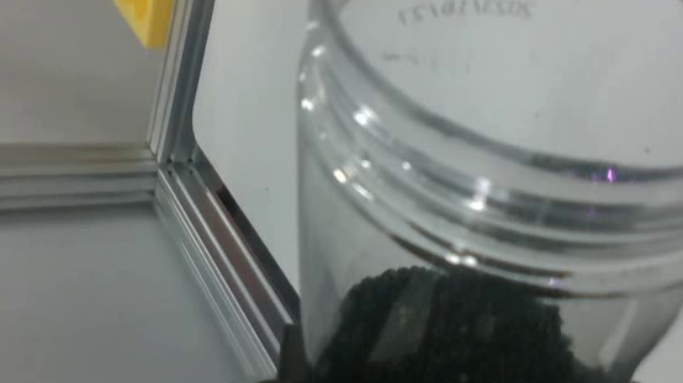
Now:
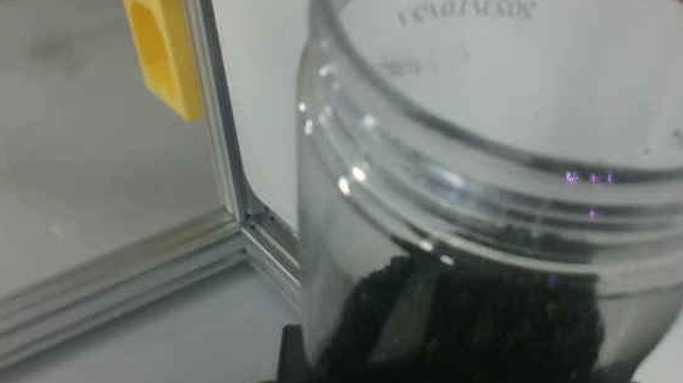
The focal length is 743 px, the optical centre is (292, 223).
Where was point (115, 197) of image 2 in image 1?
[34, 96]
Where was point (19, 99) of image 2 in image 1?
out of view
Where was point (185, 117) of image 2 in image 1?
[144, 44]
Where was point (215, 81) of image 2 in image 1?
[189, 19]
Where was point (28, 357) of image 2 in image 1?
out of view
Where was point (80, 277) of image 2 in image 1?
out of view
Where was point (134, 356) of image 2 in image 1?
[11, 253]
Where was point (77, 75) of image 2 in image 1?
out of view
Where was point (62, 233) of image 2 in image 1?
out of view
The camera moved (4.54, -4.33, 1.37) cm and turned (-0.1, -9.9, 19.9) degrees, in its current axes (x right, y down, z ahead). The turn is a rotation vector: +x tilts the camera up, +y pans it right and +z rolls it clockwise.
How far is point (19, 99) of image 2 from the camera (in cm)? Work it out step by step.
Same point in image 1: out of view, so can't triangulate
Depth by eye ~ 149.4 cm
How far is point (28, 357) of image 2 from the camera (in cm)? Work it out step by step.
Same point in image 1: out of view, so can't triangulate
Depth by eye ~ 89.4 cm
